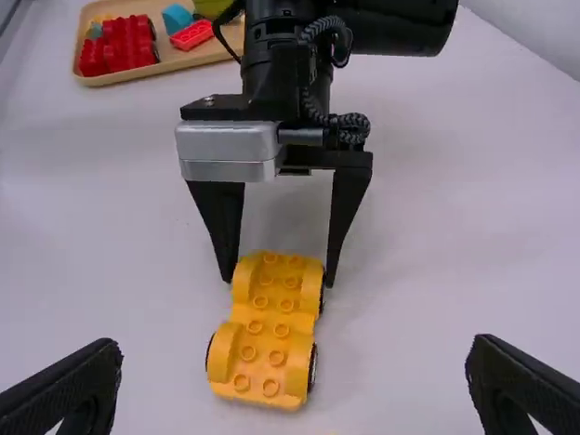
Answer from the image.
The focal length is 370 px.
depth to the point at (309, 23): 205 mm.
the point at (323, 351) minus the point at (225, 364) depth: 35 mm.
camera proximity the point at (437, 265) vs the point at (48, 191): The point at (437, 265).
the point at (536, 204) camera distance: 289 mm.
the point at (437, 265) → the point at (536, 204) length: 108 mm.
depth of the point at (427, 158): 331 mm.
